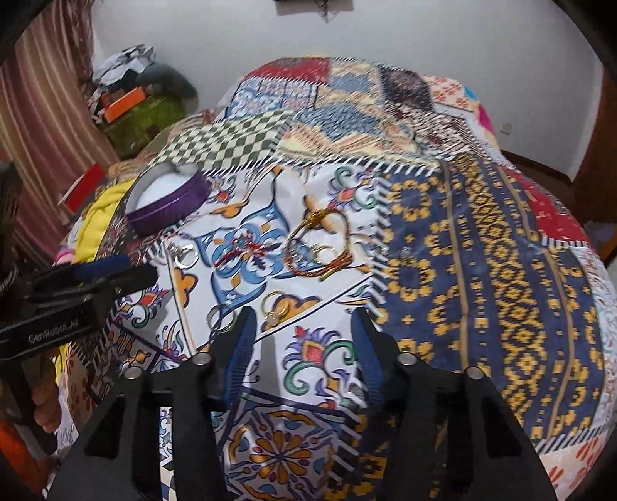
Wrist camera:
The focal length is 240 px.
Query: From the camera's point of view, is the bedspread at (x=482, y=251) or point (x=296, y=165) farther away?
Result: point (x=296, y=165)
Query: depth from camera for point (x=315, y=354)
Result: 136 mm
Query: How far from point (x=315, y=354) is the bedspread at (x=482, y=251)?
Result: 137 mm
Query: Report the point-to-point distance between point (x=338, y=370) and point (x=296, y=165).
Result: 184 mm
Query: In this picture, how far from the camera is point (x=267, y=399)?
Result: 120 mm
